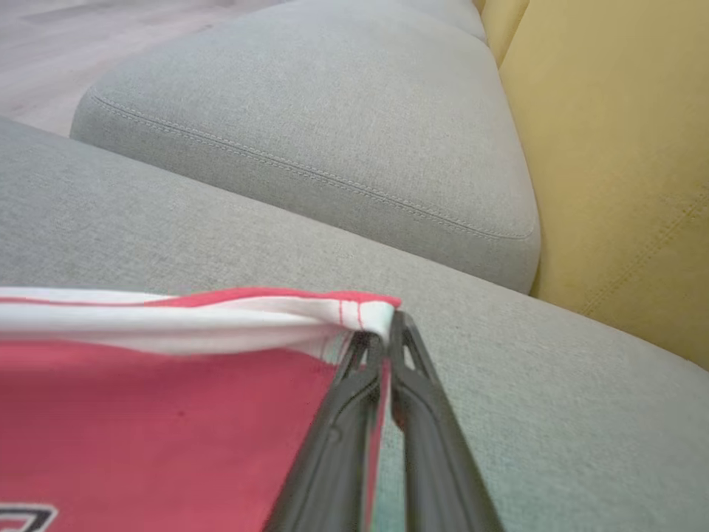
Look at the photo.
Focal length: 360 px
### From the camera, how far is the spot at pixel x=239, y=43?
About 56.6 centimeters from the camera.

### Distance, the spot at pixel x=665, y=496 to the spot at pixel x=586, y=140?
Approximately 44.7 centimeters.

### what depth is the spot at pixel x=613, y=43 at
49.4 centimeters from the camera.

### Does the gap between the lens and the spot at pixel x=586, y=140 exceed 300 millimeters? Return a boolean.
true

